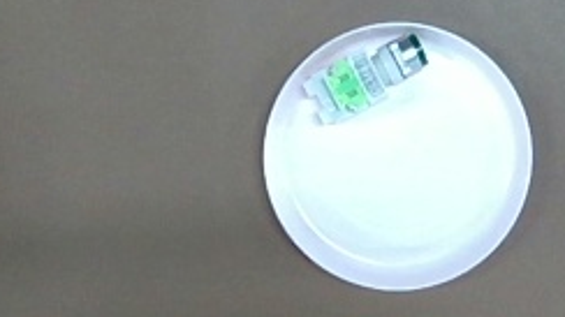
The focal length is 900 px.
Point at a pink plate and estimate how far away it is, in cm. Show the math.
Pixel: (417, 211)
Endpoints: (303, 62), (491, 250)
Apparent size = √((491 − 303)² + (250 − 62)²) = 266 px
Real size ≈ 18.5 cm
Distance from the camera = focal length × real size ÷ apparent size = 900 × 18.5 ÷ 266 = 62.6 cm
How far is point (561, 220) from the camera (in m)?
0.637
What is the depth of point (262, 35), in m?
0.625
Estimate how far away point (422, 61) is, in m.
0.600
